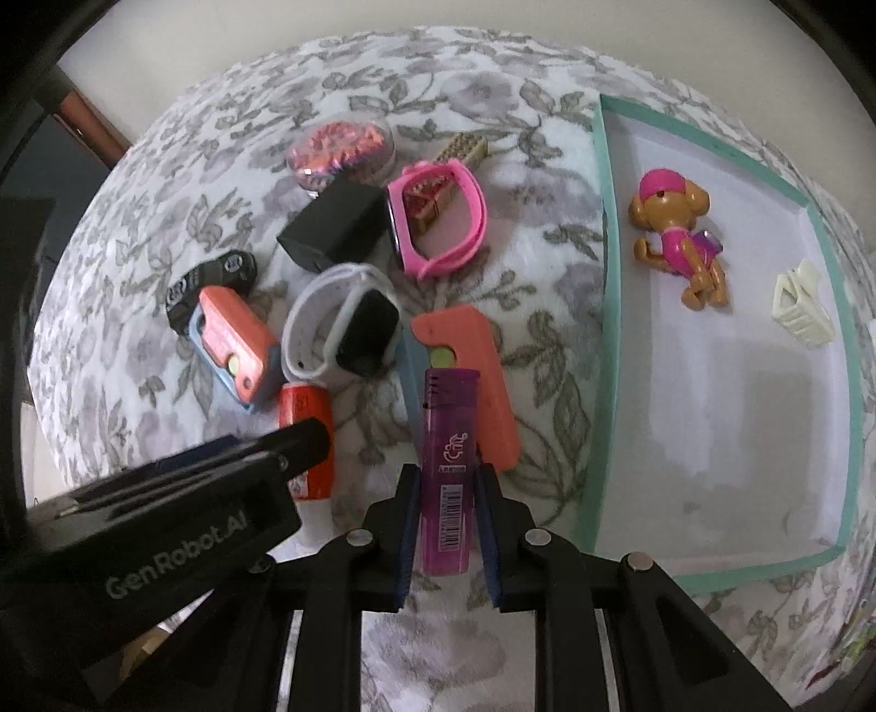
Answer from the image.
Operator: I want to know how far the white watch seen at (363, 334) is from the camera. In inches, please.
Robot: 5.4 in
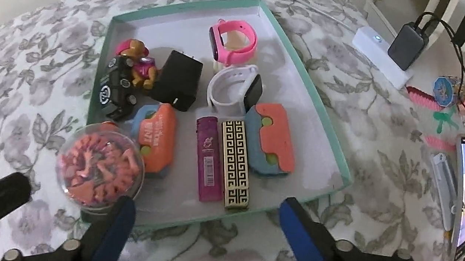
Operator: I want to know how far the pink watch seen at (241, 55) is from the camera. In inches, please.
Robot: 8.3 in
